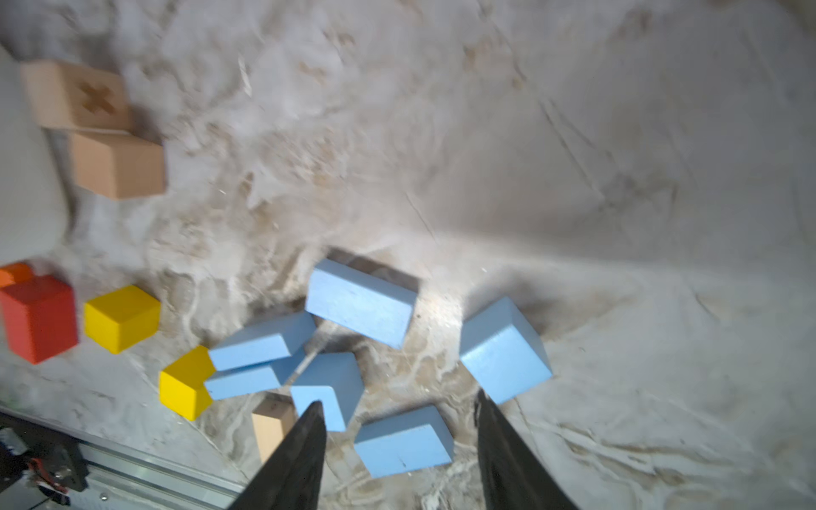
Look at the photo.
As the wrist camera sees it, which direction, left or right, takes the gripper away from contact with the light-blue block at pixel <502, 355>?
left
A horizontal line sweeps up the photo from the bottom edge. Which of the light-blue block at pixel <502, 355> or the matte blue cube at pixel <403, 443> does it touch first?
the matte blue cube
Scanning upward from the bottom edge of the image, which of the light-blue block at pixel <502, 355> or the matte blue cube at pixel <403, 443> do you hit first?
the matte blue cube
